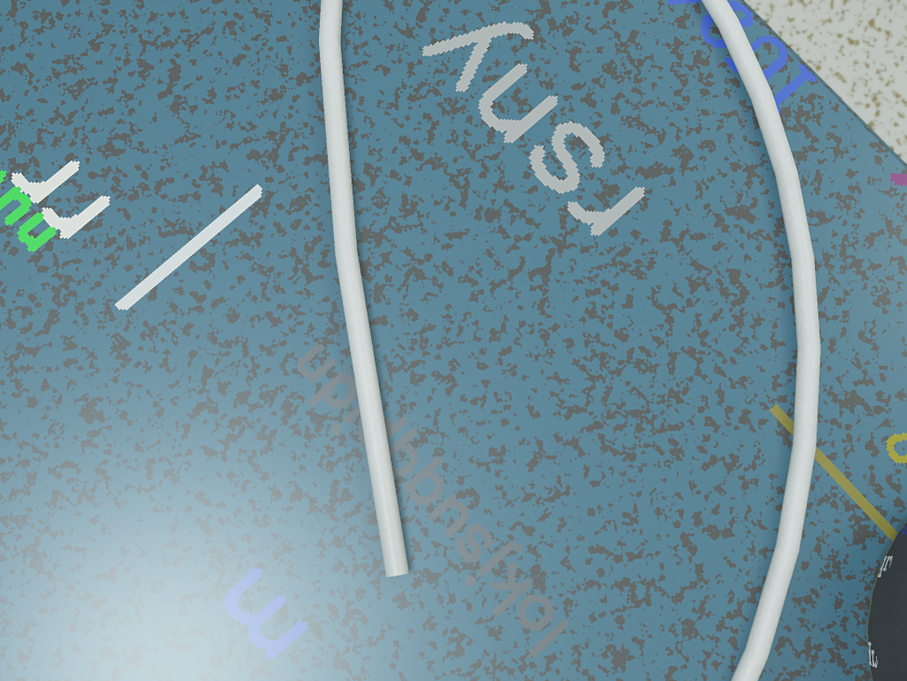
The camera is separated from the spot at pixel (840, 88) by 1.24 meters.
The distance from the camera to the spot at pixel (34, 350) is 0.27 meters.
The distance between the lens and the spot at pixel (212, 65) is 0.28 meters.
